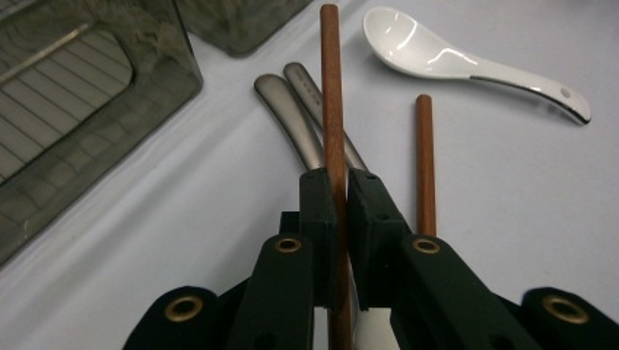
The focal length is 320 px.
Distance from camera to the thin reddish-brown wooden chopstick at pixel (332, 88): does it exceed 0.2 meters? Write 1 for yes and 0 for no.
0
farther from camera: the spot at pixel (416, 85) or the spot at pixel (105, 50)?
spot at pixel (416, 85)
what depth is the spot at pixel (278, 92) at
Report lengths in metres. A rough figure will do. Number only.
0.17
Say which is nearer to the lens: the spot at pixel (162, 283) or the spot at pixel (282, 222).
spot at pixel (282, 222)
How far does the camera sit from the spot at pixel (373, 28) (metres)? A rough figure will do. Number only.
0.17
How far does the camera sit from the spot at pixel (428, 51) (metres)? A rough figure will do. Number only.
0.18
